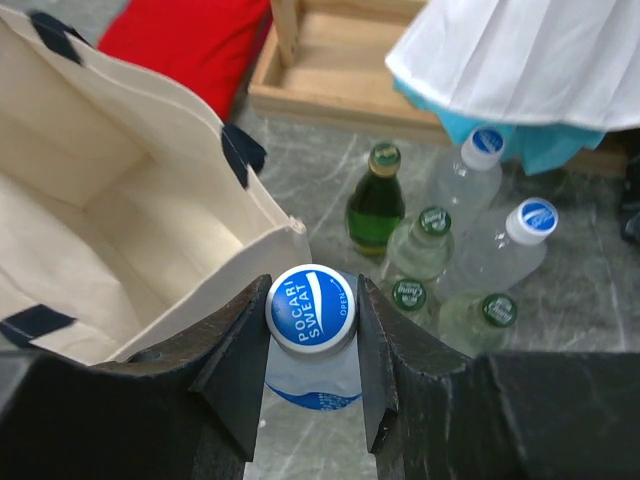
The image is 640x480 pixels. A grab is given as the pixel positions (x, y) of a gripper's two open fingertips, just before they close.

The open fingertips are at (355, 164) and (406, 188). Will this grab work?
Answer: Yes

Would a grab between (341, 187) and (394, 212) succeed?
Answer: No

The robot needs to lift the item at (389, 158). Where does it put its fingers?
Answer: [[355, 168], [408, 178]]

